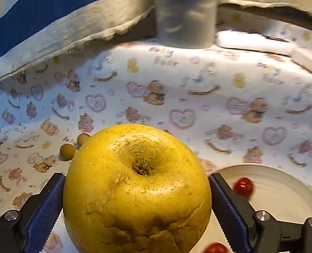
When you look at this picture and think about how far things are from the camera, which would you say is nearer, the large yellow apple at (137, 201) or the white plate at (289, 193)?
the large yellow apple
Give the depth of the lidded plastic tub at (186, 9) relative to the camera.
~8.0 in
I need to know which of point (280, 207) and point (0, 157) is farther from the camera.
point (0, 157)
Work out how far point (164, 64) is from the camera's viewpoint.
~9.0 in
Work out how far point (183, 204) is from the camera's viewpoint.
~3.3 in
Which is farther from the spot the photo was taken from, point (152, 216) or point (222, 32)?
point (222, 32)
Estimate depth: point (133, 220).
~3.0 in
